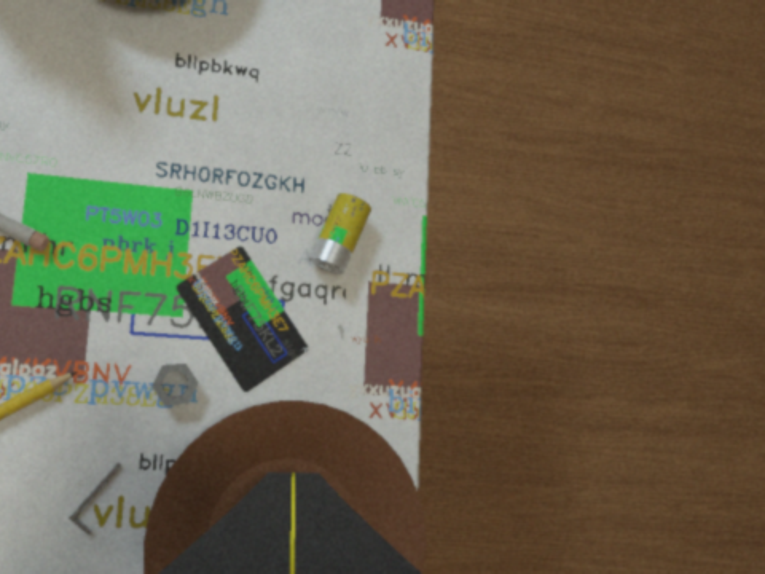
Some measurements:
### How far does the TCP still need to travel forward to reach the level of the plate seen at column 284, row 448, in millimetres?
255 millimetres

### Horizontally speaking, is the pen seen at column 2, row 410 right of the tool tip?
Nope

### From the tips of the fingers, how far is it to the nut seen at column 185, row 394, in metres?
0.258 metres

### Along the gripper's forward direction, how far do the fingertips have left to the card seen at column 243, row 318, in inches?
10.8 inches

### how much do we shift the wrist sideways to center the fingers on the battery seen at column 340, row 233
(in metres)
0.030 metres right

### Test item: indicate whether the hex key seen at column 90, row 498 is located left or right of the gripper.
Left

